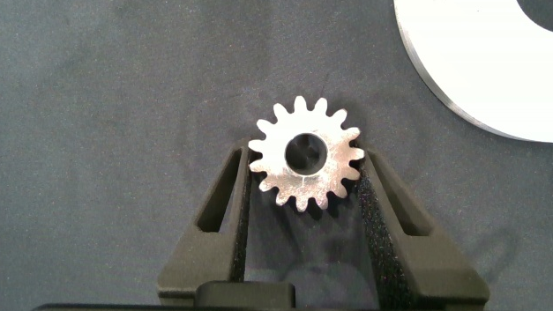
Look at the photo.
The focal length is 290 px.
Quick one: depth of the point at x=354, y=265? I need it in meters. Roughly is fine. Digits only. 0.13
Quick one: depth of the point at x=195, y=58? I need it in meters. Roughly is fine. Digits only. 0.13
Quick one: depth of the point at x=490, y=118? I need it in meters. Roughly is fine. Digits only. 0.12
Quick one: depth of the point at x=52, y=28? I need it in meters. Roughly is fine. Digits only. 0.13
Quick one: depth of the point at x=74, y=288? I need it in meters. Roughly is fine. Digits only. 0.14
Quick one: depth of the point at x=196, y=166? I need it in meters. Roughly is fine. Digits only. 0.13
